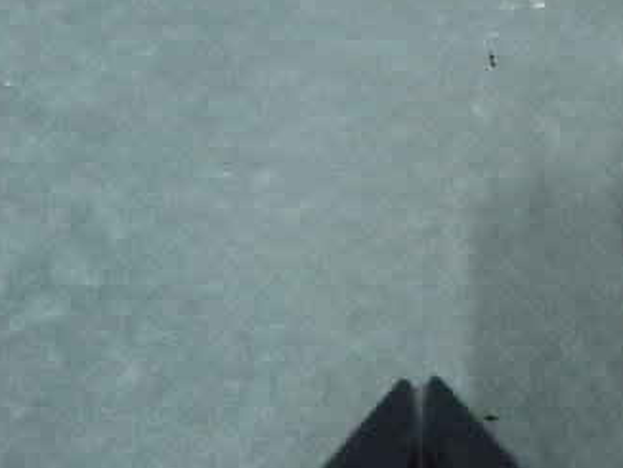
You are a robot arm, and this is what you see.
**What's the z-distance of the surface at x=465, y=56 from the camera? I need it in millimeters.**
Roughly 480mm.

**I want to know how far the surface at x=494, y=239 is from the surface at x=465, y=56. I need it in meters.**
Roughly 0.169m.

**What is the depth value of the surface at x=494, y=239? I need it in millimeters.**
Roughly 347mm.

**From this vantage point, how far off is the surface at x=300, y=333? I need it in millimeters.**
Roughly 309mm.

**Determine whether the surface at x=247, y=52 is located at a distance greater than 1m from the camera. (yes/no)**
No.

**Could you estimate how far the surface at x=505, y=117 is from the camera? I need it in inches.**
Roughly 16.7in.

